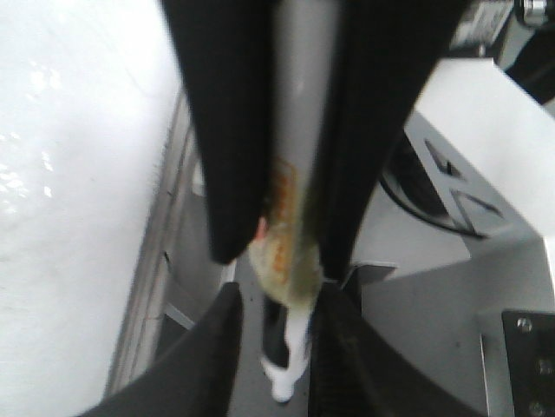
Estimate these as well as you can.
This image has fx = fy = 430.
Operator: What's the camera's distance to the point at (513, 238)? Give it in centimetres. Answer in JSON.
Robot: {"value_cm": 45.4}
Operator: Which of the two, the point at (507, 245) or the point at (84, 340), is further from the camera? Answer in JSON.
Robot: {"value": "point at (507, 245)"}
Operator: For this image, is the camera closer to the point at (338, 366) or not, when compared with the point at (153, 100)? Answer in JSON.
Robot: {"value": true}
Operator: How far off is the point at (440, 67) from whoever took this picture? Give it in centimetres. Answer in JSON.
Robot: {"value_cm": 41.2}
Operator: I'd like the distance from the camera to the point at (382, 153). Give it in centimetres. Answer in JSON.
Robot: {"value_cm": 8.6}
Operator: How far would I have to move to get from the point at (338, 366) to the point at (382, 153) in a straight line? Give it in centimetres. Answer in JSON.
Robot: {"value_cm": 4.4}
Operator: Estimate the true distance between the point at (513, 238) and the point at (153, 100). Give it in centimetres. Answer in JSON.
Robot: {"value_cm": 39.1}
